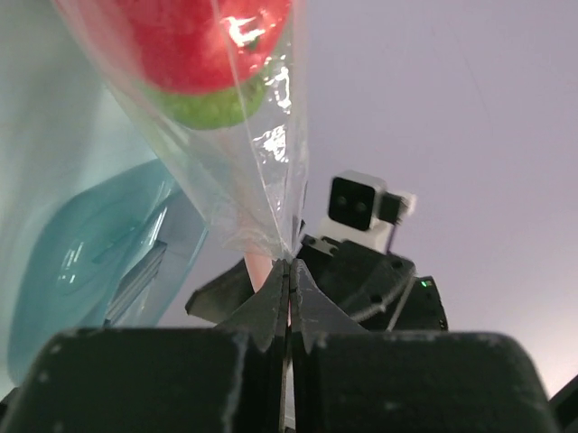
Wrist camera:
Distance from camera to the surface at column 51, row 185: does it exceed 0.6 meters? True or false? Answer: false
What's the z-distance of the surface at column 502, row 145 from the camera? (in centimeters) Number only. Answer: 58
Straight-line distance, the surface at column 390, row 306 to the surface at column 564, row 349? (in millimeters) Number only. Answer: 732
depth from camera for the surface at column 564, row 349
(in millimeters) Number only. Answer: 716
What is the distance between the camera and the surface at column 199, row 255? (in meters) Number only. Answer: 0.71
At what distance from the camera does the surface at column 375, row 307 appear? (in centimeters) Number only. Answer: 22
